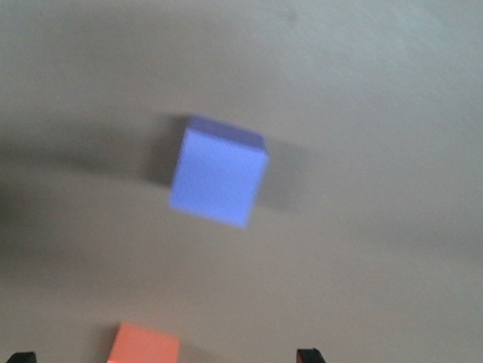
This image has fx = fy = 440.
The width across the blue block works out to 6.2cm.
In this image, the depth of the blue block is roughly 31.4cm.
